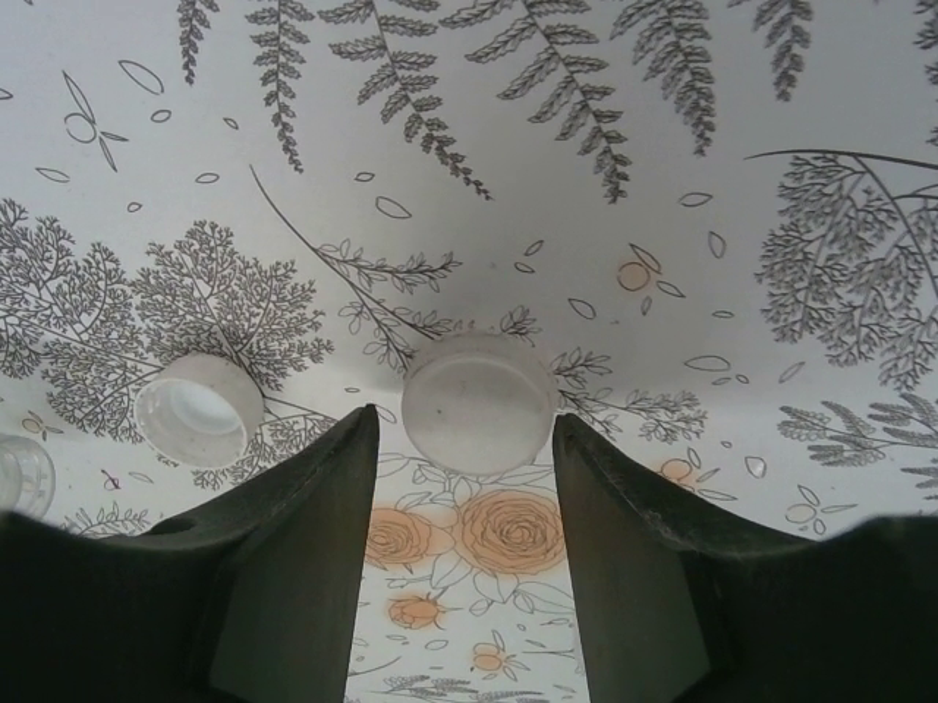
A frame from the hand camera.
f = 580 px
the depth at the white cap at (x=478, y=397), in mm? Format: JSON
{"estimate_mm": 142}
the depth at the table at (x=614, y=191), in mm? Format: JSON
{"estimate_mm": 127}
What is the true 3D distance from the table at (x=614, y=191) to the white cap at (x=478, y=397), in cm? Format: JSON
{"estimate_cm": 5.7}
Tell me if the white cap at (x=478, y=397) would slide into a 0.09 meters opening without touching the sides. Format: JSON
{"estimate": true}
